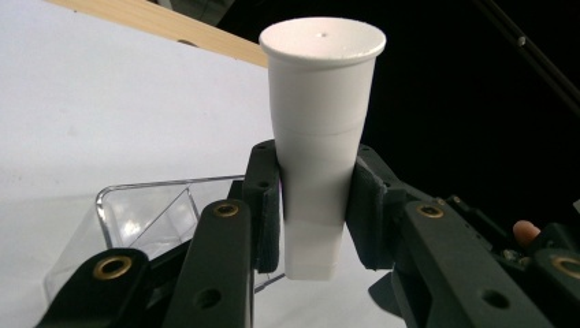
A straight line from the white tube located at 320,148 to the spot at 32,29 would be 292 mm long.
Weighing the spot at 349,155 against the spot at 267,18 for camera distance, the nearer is the spot at 349,155.
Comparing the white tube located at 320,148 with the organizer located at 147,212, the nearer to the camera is the white tube.
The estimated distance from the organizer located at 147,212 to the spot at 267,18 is 1218 mm.
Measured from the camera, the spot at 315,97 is 72 mm away.
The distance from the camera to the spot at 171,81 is 324 mm.
